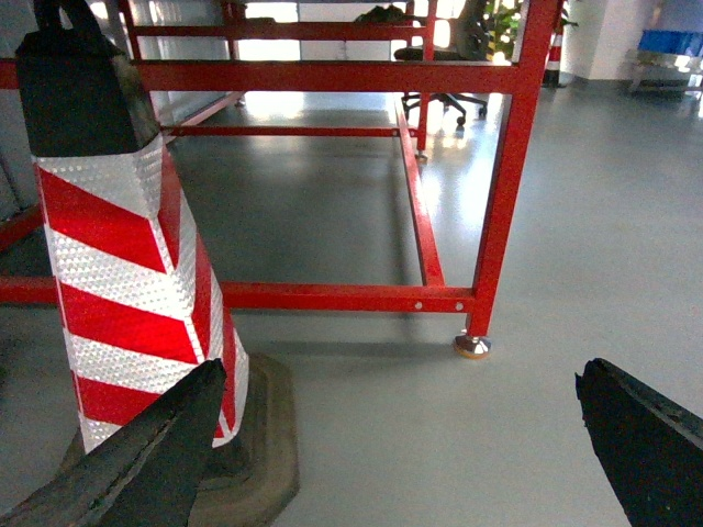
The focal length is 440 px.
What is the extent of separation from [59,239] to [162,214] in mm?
106

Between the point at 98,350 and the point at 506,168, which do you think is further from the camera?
the point at 506,168

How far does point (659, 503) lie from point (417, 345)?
0.89m

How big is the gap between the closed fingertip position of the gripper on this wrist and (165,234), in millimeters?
459

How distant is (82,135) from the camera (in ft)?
1.42

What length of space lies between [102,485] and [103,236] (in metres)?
0.48

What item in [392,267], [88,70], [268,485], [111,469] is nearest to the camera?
[111,469]

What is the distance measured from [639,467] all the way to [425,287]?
81.1cm

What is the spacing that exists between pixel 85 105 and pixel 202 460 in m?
0.46

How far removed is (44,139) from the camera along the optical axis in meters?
0.43

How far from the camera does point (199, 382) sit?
0.09m

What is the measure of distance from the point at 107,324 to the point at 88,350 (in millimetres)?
45

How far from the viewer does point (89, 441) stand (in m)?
0.58

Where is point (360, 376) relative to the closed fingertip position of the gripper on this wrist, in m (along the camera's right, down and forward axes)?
(-0.006, 0.183, 0.772)

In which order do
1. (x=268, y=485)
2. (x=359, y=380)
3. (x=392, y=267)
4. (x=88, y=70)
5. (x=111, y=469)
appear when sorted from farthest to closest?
(x=392, y=267), (x=359, y=380), (x=268, y=485), (x=88, y=70), (x=111, y=469)

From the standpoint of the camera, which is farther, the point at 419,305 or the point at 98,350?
the point at 419,305

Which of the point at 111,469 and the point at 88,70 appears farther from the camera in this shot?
the point at 88,70

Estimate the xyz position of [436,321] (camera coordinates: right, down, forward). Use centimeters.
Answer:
(18.0, 11.4, 102.5)

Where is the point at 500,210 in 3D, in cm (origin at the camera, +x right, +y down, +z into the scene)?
(24.2, -10.7, 75.4)

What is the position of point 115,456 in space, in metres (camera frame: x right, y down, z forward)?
(-0.038, 0.029, 0.068)

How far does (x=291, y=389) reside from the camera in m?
0.81

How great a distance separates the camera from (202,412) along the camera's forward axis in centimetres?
8.6

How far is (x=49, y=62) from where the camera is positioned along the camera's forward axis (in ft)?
1.34

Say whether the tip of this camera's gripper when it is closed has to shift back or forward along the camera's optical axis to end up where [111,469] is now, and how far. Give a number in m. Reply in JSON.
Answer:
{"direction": "back", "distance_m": 0.036}

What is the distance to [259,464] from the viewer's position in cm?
67.1

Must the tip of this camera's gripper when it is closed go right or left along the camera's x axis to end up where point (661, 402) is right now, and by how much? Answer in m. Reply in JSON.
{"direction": "right", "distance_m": 0.049}

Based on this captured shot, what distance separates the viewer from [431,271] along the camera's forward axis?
0.94 m
